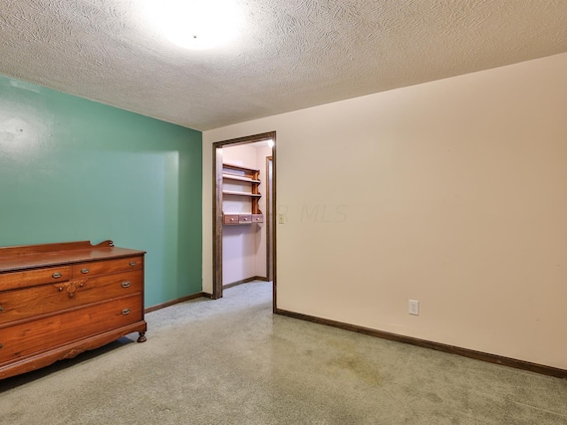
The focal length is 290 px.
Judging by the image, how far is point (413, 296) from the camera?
255 cm

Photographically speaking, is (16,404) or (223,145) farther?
(223,145)

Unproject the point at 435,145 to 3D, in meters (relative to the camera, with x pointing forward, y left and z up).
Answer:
(2.45, -1.27, 0.56)

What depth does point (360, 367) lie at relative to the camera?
7.10 feet

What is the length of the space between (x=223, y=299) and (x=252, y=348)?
1520 mm

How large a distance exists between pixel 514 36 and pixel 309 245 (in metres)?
2.27

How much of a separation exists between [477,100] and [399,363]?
2.12 meters

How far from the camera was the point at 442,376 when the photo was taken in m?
2.04

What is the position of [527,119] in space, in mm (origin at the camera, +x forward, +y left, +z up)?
(2118, -1760, 668)

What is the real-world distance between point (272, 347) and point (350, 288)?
3.07 ft

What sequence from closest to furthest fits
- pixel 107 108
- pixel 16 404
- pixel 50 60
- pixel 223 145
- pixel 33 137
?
pixel 16 404, pixel 50 60, pixel 33 137, pixel 107 108, pixel 223 145

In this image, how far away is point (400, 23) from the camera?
5.58 ft

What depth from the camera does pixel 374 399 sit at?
5.89 ft

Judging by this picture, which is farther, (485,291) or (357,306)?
(357,306)

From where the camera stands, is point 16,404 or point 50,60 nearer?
point 16,404

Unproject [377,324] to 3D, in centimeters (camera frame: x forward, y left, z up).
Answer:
(272, -87, -104)

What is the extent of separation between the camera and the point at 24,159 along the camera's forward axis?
246 cm

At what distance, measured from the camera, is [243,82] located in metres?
2.48

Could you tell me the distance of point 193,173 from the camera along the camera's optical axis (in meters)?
3.93

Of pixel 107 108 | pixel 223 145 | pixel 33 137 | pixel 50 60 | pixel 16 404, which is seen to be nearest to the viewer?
pixel 16 404

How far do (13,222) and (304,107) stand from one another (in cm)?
280

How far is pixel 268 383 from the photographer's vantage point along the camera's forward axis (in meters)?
1.96

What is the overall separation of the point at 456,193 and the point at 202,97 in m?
2.40
